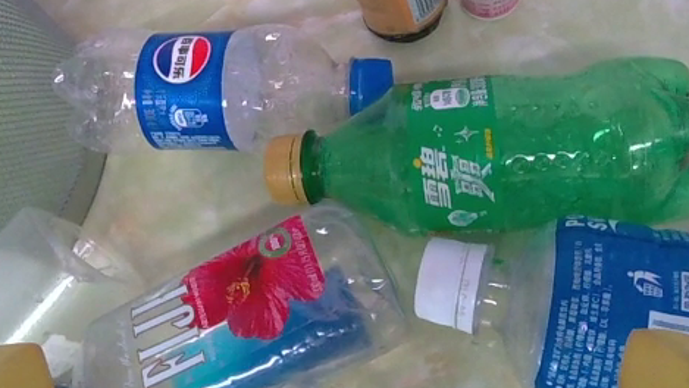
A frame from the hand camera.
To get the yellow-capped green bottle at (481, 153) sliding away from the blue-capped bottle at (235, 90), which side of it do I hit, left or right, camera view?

Left.

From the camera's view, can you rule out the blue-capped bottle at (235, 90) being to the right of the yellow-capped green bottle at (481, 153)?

Yes.

